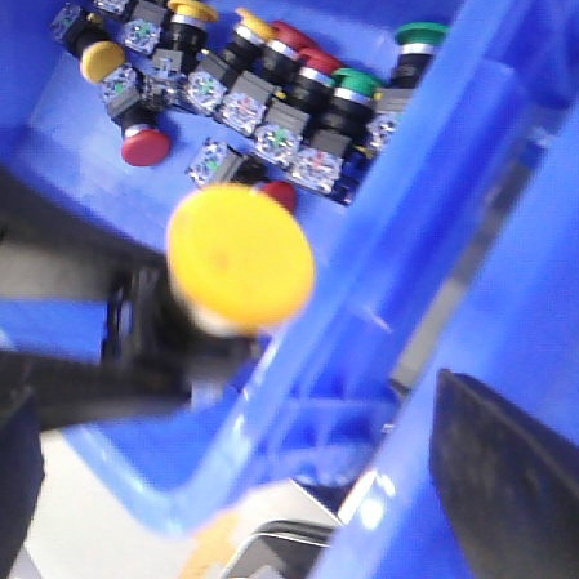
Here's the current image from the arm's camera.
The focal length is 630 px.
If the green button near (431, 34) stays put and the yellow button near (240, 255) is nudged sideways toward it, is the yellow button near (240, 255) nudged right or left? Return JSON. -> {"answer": "right"}
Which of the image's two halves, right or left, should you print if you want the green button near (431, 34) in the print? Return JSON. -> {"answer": "right"}
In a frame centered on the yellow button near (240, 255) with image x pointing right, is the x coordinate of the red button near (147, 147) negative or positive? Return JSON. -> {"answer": "negative"}
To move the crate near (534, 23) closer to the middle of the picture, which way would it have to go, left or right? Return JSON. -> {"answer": "left"}
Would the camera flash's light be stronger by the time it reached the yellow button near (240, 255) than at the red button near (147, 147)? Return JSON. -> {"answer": "yes"}
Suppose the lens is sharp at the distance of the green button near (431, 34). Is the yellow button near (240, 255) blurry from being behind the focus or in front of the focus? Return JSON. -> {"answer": "in front of the focus"}
